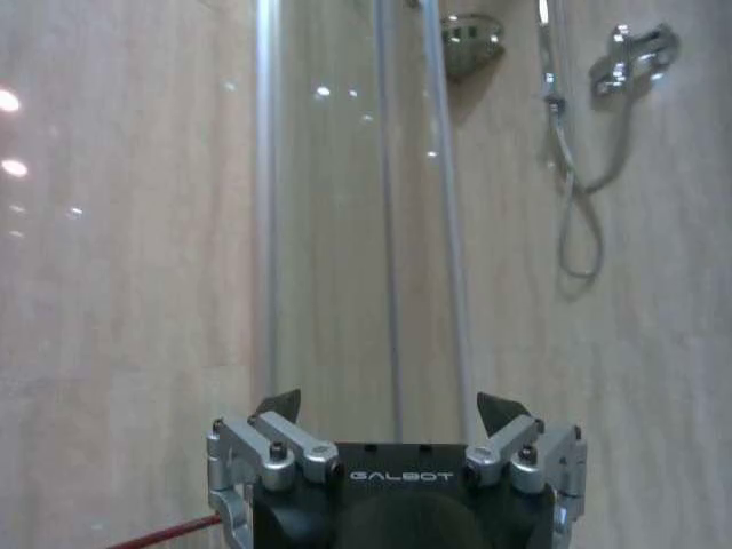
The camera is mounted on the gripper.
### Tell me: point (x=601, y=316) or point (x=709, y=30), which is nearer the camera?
point (x=709, y=30)

